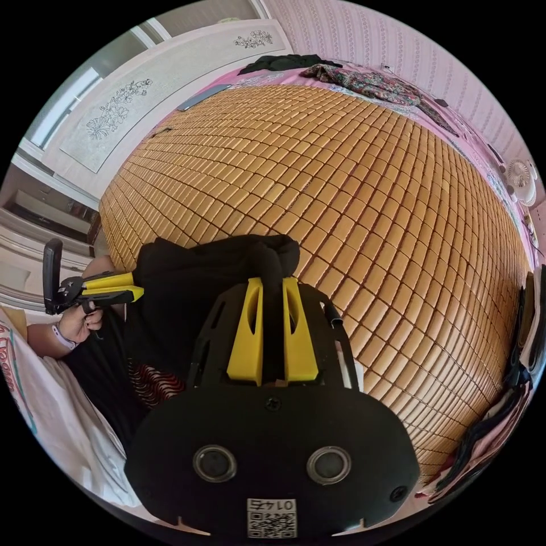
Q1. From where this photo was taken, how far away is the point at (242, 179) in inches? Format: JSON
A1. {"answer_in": 9.9}

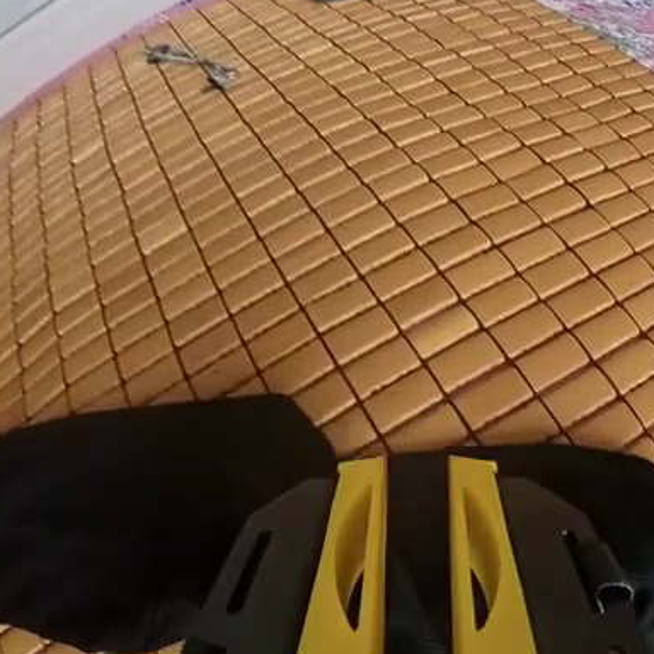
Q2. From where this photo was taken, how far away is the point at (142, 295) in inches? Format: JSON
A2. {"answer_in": 13.2}

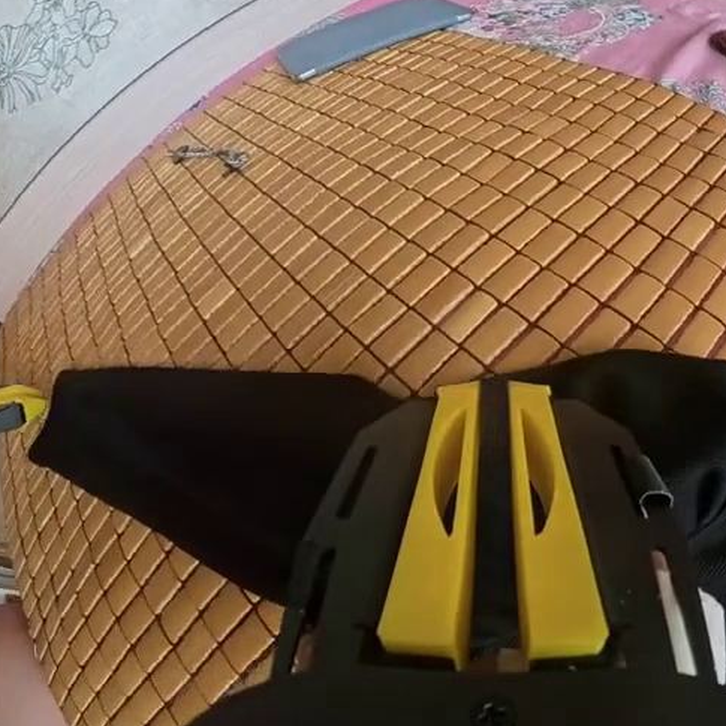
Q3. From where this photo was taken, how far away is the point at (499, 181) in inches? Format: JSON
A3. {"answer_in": 12.2}

